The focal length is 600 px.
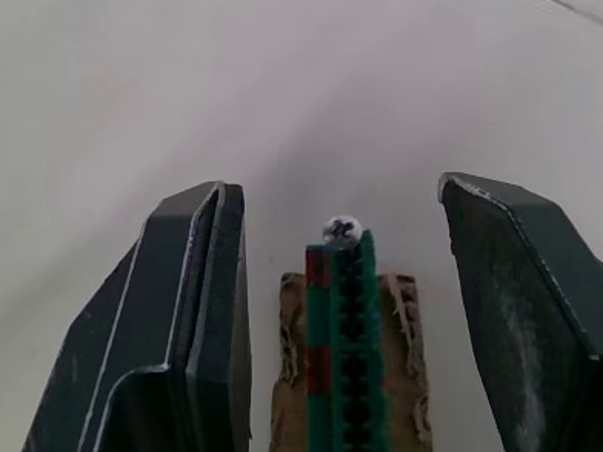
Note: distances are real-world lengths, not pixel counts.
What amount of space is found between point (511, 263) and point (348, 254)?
3.2cm

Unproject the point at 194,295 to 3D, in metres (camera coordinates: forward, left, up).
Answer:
(0.066, 0.012, -0.007)

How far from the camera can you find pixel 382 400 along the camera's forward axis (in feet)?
0.303

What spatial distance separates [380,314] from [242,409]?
1.74 inches

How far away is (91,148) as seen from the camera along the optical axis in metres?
0.138

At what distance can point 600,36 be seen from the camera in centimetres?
15.3

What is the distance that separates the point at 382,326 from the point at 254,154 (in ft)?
0.172

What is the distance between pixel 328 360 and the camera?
9.6 cm

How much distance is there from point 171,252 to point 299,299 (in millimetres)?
46

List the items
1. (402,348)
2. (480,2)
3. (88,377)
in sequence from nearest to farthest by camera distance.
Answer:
(88,377)
(402,348)
(480,2)

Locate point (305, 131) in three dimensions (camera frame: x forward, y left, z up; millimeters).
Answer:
(138, -1, 22)

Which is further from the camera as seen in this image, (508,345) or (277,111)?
(277,111)

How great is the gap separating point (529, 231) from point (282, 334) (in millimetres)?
52

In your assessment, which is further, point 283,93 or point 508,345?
point 283,93

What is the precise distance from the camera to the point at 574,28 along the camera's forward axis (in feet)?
0.506

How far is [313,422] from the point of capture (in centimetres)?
9.5

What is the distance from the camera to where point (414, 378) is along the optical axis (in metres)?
0.104

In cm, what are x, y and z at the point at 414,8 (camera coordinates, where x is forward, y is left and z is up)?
(16.0, -3.0, 5.8)

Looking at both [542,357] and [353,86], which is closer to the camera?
[542,357]

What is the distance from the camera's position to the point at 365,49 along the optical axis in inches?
5.98

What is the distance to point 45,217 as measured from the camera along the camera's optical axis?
0.130 metres

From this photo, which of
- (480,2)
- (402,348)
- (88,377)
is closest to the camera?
(88,377)
